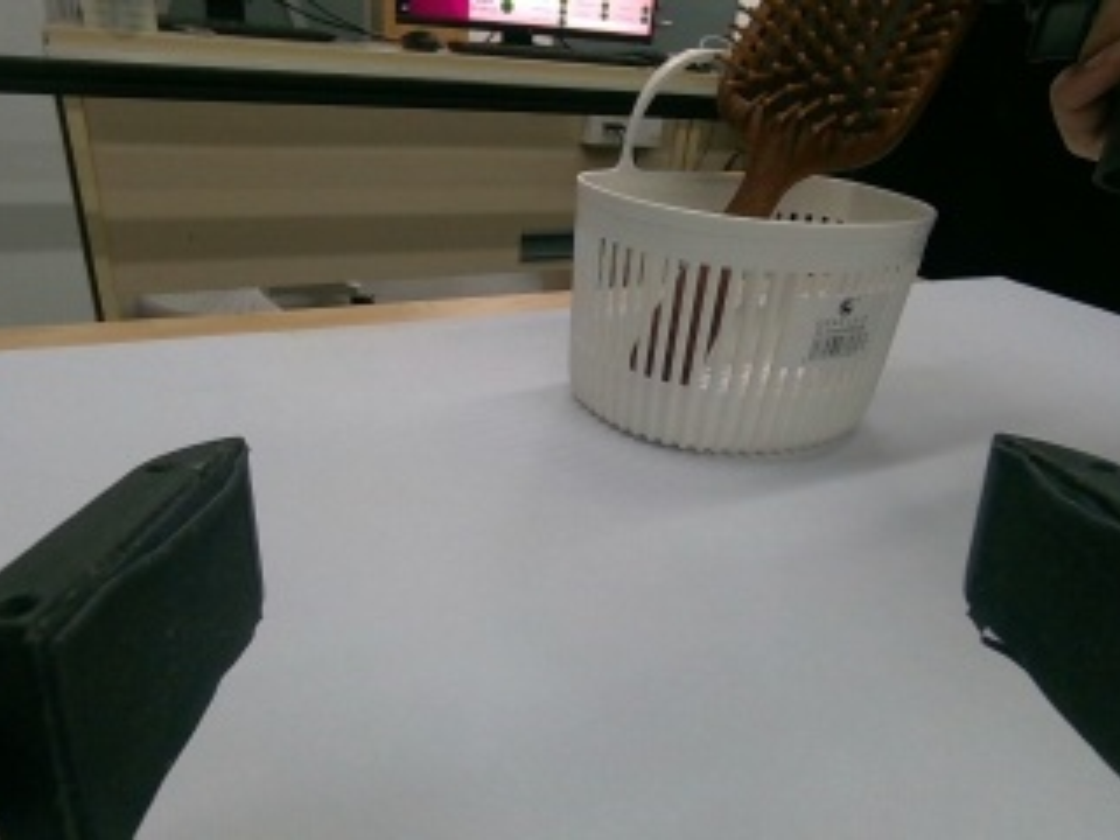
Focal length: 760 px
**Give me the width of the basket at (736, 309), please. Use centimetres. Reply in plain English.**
The real width of the basket at (736, 309) is roughly 9.5 cm.

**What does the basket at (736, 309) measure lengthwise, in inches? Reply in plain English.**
Judging from the image, the basket at (736, 309) is about 5.3 in long.

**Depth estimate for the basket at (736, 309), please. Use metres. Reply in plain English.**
In camera coordinates, the basket at (736, 309) has a depth of 0.294 m.

